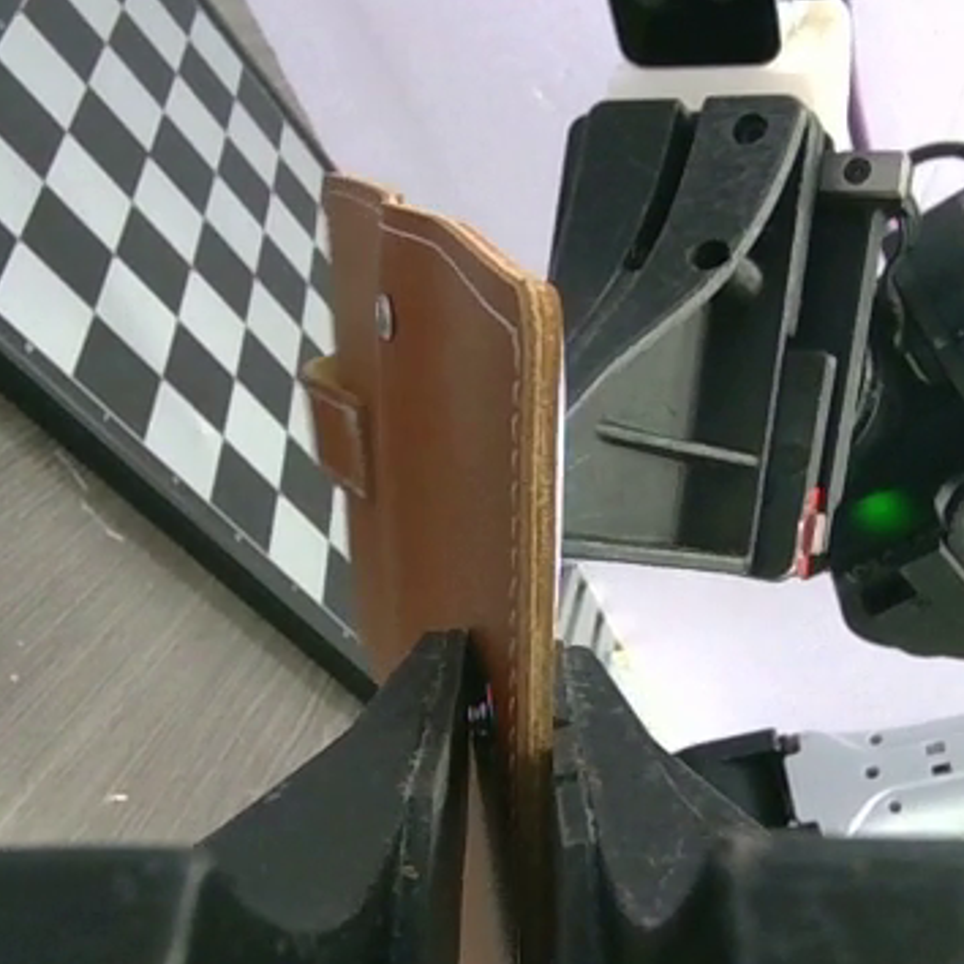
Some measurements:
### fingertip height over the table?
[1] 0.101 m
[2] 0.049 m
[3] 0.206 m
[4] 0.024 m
[3]

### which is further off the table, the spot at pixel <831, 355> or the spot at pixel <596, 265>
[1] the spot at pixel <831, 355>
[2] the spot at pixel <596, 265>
[1]

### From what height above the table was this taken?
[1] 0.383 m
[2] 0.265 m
[2]

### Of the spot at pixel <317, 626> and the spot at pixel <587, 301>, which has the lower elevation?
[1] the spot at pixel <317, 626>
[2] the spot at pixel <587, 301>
[1]

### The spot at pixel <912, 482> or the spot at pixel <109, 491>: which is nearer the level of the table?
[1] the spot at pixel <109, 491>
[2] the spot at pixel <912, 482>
[1]

